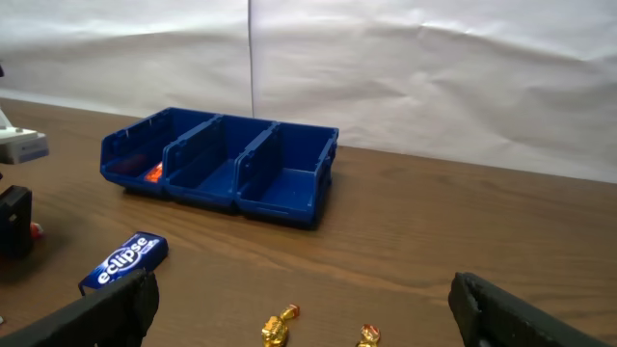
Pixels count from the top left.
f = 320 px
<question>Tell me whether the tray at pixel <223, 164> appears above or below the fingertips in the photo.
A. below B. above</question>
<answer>B. above</answer>
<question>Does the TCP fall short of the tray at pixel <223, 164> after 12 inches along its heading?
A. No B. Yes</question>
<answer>B. Yes</answer>
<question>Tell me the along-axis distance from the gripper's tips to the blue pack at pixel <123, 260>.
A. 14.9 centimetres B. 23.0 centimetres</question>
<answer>A. 14.9 centimetres</answer>
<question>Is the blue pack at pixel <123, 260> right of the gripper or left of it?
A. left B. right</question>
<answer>A. left</answer>
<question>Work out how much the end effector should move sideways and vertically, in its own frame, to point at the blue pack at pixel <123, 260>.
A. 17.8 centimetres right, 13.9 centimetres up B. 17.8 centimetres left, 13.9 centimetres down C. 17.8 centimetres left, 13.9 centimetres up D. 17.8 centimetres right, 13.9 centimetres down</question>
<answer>B. 17.8 centimetres left, 13.9 centimetres down</answer>
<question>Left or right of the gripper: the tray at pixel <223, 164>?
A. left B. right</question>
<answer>A. left</answer>
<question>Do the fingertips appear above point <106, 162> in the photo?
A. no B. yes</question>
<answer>A. no</answer>
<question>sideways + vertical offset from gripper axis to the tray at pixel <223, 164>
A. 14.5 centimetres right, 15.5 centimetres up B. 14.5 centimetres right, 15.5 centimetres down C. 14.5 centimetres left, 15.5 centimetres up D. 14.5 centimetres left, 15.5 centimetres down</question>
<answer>D. 14.5 centimetres left, 15.5 centimetres down</answer>
